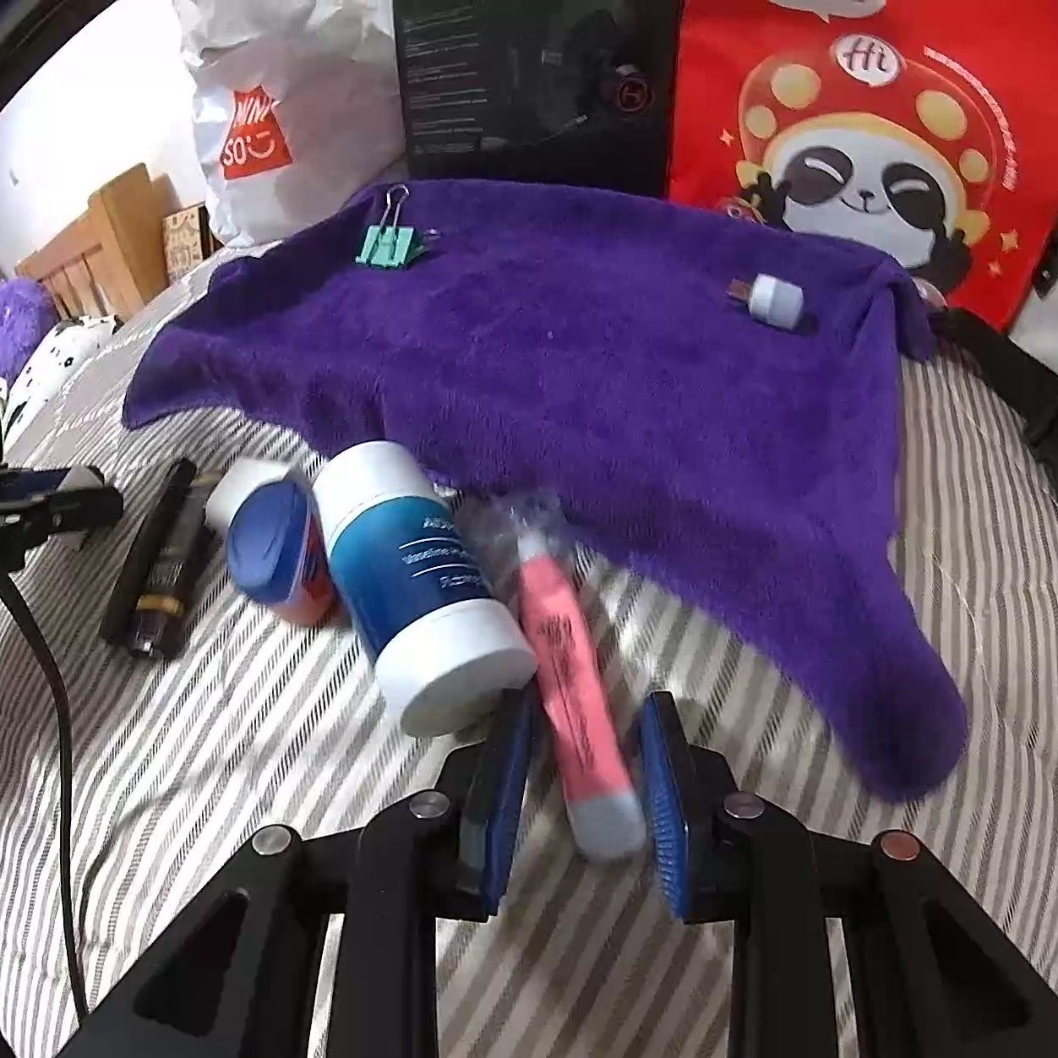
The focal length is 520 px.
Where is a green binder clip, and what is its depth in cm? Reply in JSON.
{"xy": [388, 246], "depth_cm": 24.9}
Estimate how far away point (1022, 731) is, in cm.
11.8
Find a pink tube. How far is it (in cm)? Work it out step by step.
Position in the image: (576, 677)
Opposite edges: (546, 714), (606, 697)
Size in the image = √((606 - 546)² + (714 - 697)²) = 62 px
True size ≈ 1.4 cm
Distance from the camera = focal length × true size / size in the image = 520 × 1.4 / 62 = 11.7 cm
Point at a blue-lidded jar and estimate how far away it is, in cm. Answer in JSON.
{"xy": [276, 550], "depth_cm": 11.6}
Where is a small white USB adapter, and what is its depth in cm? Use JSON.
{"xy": [775, 298], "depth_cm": 20.4}
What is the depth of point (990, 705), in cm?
12.4
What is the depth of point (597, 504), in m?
0.130
